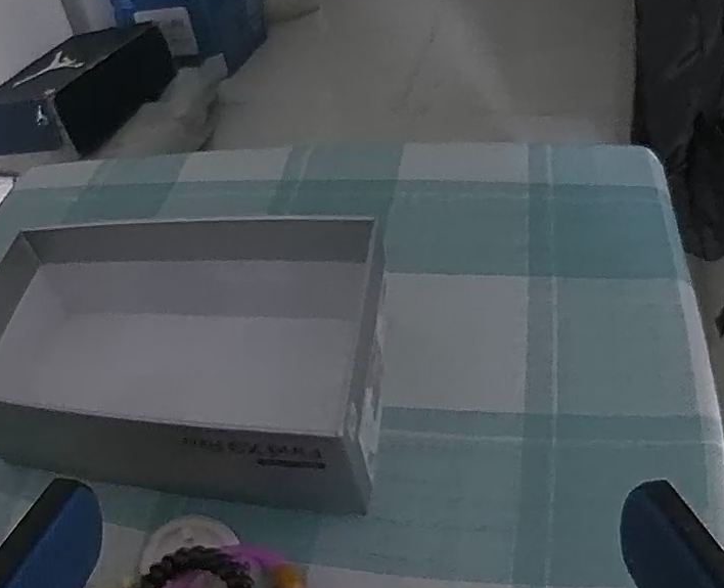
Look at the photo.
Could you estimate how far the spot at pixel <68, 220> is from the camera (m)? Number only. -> 0.383
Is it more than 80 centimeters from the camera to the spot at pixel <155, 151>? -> Yes.
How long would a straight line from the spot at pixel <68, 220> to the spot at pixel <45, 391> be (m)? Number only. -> 0.140
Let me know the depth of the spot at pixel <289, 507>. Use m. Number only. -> 0.233
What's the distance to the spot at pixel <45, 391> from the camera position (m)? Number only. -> 0.288
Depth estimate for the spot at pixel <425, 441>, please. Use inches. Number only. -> 9.8
